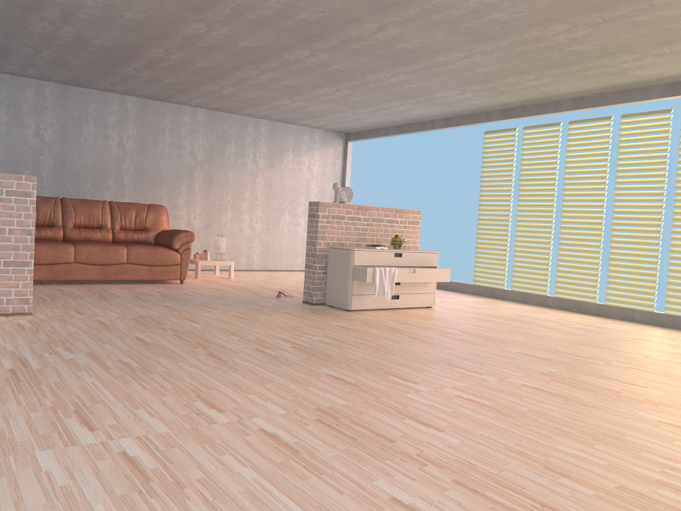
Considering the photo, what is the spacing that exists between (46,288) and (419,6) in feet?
14.9

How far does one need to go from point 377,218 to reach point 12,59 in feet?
14.7

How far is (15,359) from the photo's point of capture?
3.17 meters

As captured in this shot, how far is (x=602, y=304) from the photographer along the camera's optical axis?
653cm

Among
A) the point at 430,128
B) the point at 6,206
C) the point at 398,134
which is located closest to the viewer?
the point at 6,206

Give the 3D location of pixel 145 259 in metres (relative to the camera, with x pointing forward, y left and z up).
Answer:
(6.86, 2.27, -0.04)

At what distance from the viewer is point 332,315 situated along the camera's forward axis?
5.40 metres

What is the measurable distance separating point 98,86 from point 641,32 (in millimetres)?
6423

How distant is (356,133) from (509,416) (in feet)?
26.6

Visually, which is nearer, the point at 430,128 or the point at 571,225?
the point at 571,225

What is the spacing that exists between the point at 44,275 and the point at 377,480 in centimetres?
546

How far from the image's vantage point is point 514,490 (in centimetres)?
191

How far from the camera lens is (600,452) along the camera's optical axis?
231 centimetres

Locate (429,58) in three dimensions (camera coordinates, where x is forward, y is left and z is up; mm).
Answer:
(5625, -853, 1881)

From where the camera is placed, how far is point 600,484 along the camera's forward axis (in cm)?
201

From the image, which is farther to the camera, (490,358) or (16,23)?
(16,23)

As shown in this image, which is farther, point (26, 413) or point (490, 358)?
point (490, 358)

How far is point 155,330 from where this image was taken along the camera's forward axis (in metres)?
4.21

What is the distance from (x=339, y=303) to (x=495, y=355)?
2.07 m

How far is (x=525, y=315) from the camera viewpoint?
6268 millimetres

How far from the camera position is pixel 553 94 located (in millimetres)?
6725

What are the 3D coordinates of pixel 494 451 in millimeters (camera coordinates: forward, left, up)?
(2250, -587, -747)

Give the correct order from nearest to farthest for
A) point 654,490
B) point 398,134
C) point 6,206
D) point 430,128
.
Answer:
point 654,490 → point 6,206 → point 430,128 → point 398,134
